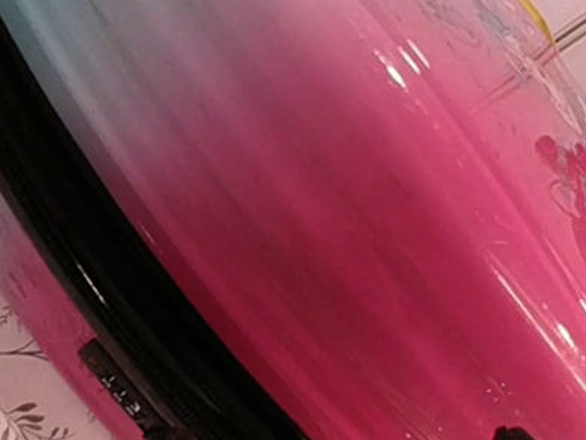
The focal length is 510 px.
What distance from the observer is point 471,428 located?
5.46 inches

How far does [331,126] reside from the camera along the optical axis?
0.123 meters

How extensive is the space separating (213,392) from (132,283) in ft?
0.147

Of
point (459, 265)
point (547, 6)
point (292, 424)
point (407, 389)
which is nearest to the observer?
point (459, 265)

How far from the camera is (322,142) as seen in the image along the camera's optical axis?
4.95 inches

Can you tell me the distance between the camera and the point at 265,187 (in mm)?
137

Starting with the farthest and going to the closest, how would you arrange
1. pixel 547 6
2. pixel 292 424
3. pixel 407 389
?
pixel 547 6 → pixel 292 424 → pixel 407 389

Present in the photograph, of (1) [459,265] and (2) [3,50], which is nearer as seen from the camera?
(1) [459,265]

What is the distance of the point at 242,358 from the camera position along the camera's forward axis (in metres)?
0.163

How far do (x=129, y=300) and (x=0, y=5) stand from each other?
0.374 feet

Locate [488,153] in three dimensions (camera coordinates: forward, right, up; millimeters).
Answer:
(126, 51, 17)

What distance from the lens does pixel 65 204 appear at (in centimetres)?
16.0

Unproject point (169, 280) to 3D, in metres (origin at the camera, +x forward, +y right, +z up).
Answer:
(0.163, -0.040, -0.020)

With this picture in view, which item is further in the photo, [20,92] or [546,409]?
[20,92]

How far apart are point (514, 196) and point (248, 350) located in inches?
3.70

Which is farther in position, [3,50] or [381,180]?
[3,50]

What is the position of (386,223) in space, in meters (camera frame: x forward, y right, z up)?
(0.126, 0.023, -0.001)

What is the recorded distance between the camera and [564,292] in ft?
0.407

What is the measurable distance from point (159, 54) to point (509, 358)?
0.127 m

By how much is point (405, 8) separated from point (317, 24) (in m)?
0.038

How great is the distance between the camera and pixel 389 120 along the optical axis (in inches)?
4.66

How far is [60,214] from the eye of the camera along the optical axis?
159mm

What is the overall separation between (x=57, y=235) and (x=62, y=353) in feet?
0.381
